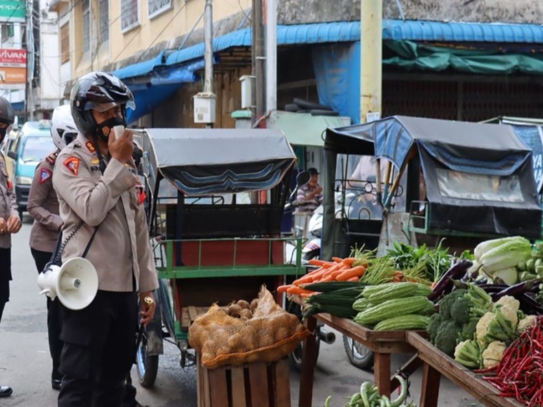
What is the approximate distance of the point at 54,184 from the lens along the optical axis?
444cm

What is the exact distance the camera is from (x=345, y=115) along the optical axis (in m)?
14.4

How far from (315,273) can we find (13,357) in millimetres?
3568

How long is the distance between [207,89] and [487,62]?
17.7ft

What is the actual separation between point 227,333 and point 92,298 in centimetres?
106

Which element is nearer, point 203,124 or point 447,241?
point 447,241

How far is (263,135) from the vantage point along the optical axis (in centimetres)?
719

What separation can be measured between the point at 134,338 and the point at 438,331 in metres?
1.70

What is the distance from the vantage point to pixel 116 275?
4.42 metres

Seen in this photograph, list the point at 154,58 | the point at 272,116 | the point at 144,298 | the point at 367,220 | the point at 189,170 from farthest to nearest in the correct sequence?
the point at 154,58
the point at 272,116
the point at 367,220
the point at 189,170
the point at 144,298

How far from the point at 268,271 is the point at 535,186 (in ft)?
11.2

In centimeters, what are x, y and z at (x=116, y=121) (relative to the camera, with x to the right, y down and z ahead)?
(-84, -44, 448)

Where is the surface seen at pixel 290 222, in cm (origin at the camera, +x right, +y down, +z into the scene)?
(29, 30, 1279)

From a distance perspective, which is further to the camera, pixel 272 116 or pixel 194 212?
pixel 272 116

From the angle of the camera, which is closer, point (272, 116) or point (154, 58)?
point (272, 116)

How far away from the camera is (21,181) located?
20114 mm

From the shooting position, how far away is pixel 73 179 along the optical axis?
431 cm

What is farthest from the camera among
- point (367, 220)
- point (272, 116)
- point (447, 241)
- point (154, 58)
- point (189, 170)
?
point (154, 58)

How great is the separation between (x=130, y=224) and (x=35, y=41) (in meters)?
39.4

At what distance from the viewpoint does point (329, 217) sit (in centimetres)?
950

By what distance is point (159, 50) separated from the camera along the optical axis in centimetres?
2231

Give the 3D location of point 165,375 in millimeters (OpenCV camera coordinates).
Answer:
(-957, 1545, 7435)

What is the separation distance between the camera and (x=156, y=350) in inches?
254
